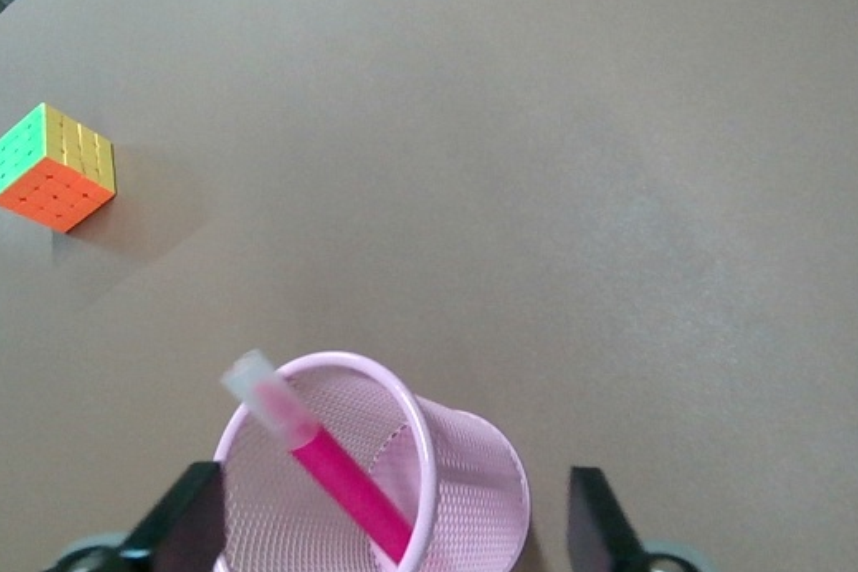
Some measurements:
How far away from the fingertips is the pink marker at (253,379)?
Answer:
7.0 cm
